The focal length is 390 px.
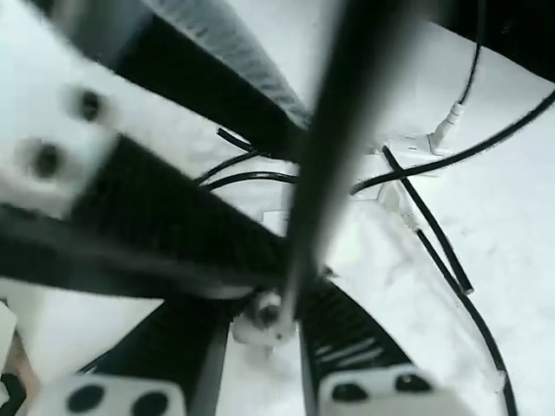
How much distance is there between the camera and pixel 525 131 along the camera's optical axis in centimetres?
36.4

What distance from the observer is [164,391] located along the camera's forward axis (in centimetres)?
7.4

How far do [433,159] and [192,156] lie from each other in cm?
18.4

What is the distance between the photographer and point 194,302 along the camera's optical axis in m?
0.11

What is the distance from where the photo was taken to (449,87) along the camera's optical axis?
0.41 metres

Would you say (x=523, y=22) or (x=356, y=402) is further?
(x=523, y=22)

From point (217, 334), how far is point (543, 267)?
0.850 ft

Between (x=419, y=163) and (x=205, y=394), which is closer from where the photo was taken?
(x=205, y=394)

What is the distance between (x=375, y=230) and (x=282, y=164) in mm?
91

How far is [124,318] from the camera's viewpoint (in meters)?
0.22

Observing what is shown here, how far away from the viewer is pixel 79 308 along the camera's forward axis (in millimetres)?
225

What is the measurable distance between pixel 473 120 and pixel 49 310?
38.0 centimetres

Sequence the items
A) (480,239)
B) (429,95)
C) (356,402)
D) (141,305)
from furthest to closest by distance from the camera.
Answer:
(429,95) > (480,239) > (141,305) > (356,402)

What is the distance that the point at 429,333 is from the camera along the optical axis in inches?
9.18

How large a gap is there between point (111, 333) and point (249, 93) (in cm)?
18.2

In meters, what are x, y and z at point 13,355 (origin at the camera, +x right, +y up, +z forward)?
(-0.137, -0.081, 0.207)

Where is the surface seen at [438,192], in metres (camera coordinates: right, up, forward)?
(0.127, 0.007, 0.302)

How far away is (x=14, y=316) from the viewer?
8.57 inches

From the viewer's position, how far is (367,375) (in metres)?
0.08

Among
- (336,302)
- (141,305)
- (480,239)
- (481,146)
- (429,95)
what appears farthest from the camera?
(429,95)

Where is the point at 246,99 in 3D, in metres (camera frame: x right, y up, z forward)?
(-0.006, 0.024, 0.090)

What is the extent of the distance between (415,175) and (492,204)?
0.06 metres

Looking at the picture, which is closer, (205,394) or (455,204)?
(205,394)
